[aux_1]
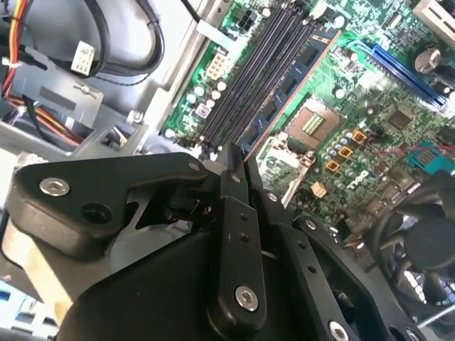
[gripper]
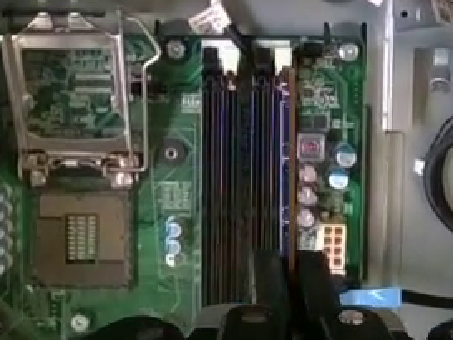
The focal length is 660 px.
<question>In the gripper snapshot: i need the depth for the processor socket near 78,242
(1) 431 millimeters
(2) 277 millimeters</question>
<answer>(2)</answer>
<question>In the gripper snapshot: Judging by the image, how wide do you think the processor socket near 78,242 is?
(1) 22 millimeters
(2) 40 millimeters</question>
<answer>(2)</answer>
